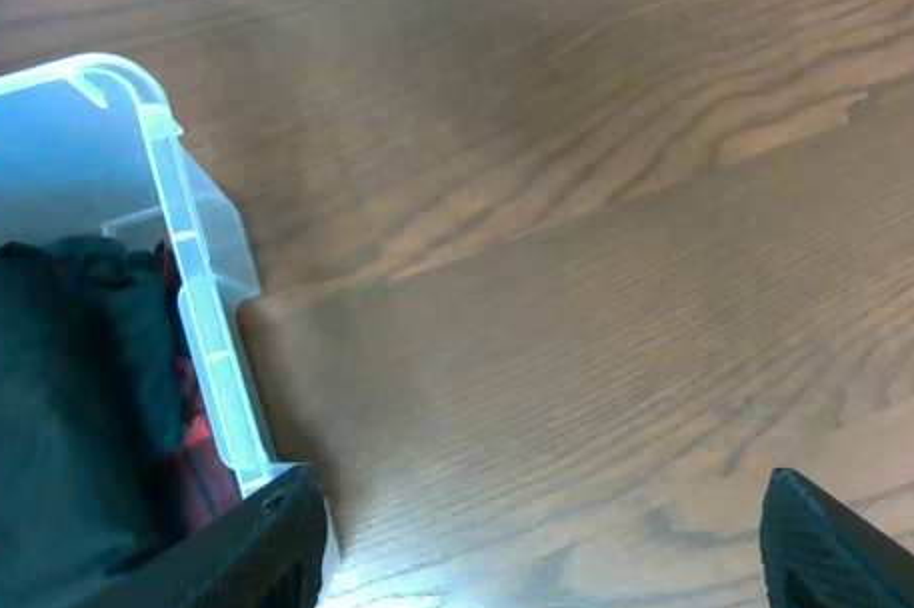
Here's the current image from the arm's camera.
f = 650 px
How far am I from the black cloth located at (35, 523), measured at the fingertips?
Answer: 26.3 cm
